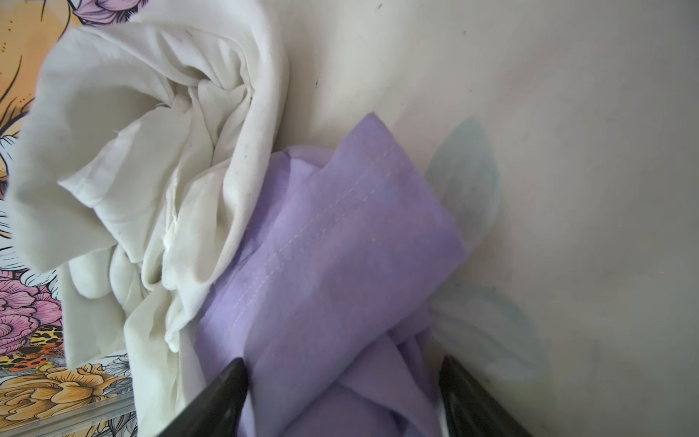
1. How far must the arm move sideways so the gripper is aligned with the cloth at 314,307 (centimeters)? Tell me briefly.
Just about 0.8 cm to the left.
